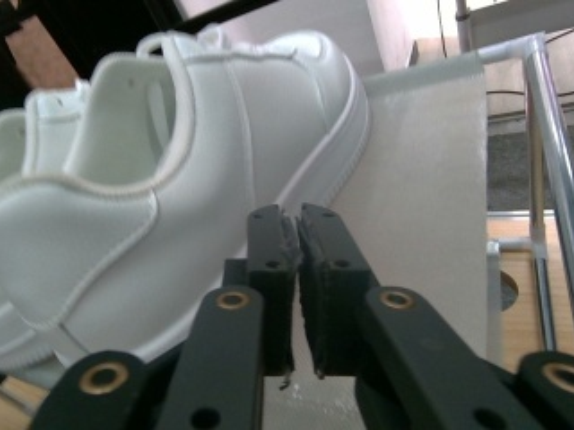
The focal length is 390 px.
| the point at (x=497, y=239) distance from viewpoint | 37 centimeters |
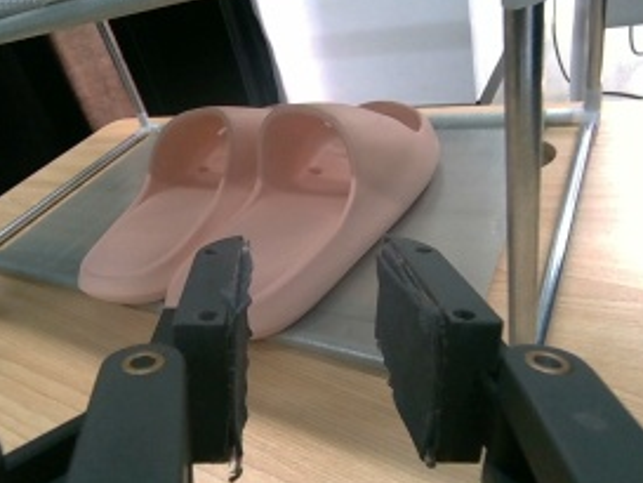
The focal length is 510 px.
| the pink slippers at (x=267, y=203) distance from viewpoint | 35 centimeters |
